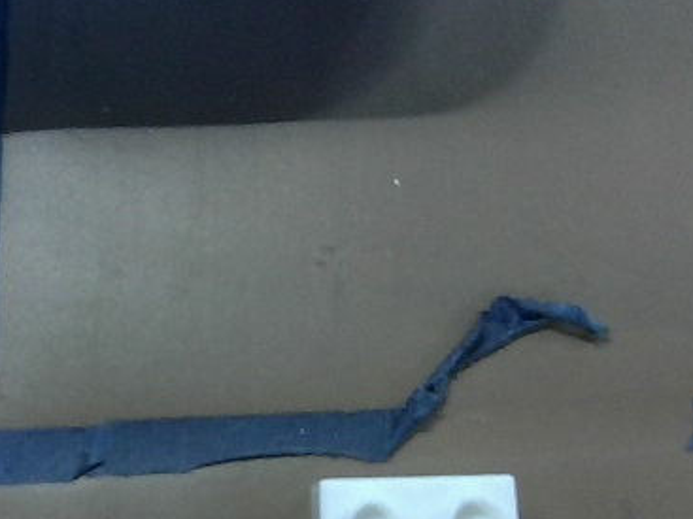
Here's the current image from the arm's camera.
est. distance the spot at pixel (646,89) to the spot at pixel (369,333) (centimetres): 8.0
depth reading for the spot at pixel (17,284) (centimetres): 16.5
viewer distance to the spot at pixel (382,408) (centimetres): 16.4
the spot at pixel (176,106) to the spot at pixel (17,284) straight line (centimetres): 4.7
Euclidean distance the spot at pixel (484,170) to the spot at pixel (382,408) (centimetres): 5.3
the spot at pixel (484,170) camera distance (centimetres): 18.1
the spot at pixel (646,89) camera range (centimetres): 19.1
